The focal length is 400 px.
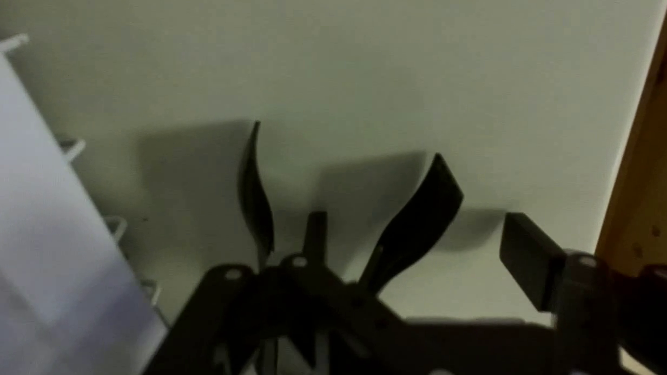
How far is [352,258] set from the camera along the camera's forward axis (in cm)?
17.3

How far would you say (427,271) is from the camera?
0.581 feet

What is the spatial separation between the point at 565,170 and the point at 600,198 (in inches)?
0.88

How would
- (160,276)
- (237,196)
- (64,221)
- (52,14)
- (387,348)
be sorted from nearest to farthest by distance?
(387,348), (64,221), (52,14), (237,196), (160,276)

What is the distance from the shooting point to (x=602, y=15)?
0.395 feet

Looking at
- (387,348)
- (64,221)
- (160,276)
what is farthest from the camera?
(160,276)

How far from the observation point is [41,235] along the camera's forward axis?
0.094 m

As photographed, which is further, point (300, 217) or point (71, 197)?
point (300, 217)

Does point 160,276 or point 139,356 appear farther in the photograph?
point 160,276

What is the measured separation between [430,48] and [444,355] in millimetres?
91

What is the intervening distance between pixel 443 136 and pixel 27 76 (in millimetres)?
140

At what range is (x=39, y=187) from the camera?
0.308 feet

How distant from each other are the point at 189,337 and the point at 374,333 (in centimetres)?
4.1

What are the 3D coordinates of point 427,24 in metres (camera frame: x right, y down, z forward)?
(0.029, -0.050, 0.121)

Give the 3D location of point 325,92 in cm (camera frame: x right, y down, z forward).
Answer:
(-0.3, -3.2, 13.3)

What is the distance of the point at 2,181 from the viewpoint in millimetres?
85

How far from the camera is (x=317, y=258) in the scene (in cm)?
12.4

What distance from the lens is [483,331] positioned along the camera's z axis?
9.2cm

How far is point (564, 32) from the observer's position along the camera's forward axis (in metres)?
0.123

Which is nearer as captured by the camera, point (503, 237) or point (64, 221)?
point (64, 221)

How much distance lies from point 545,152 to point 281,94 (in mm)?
98

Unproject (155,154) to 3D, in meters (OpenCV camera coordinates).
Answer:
(-0.065, -0.012, 0.146)

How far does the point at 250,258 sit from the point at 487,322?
0.107 m
